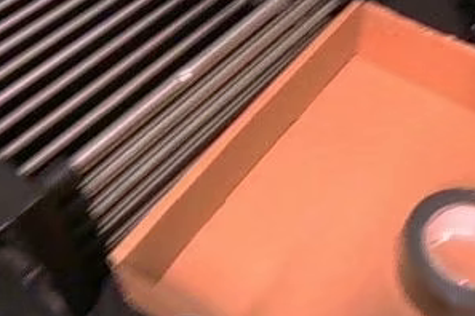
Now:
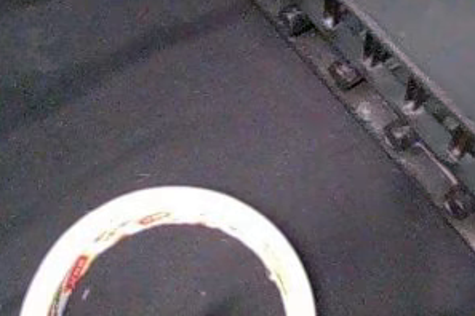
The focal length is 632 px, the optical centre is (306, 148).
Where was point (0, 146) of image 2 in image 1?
out of view
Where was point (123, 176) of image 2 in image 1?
out of view
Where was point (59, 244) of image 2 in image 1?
out of view
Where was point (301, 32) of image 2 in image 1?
out of view
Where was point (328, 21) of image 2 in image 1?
out of view
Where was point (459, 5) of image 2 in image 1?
out of view
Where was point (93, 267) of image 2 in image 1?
out of view
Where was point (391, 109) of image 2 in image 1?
out of view
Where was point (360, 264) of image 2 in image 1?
out of view
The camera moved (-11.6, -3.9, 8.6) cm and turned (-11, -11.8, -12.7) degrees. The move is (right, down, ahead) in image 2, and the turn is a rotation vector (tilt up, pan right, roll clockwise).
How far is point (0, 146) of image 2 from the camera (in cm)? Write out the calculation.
In image 1: out of view, so can't triangulate
Estimated depth ≈ 23.9 cm
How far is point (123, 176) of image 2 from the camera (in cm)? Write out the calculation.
In image 1: out of view, so can't triangulate
Estimated depth ≈ 23.2 cm
